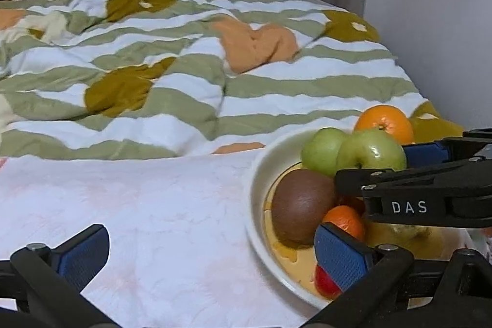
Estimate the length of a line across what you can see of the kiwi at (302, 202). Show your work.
Physical size ≈ 6.1 cm
Edge pixels: (289, 243), (313, 171)
Size in the image = sqrt((313 - 289)^2 + (243 - 171)^2) = 76 px
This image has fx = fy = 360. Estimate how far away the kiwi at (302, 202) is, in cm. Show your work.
Depth = focal length * physical size / size in the image = 360 * 6.1 / 76 = 28.9 cm
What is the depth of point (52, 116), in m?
0.673
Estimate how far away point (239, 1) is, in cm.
110.8
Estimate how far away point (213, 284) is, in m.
0.263
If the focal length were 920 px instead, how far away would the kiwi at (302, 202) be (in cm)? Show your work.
Depth = focal length * physical size / size in the image = 920 * 6.1 / 76 = 73.8 cm
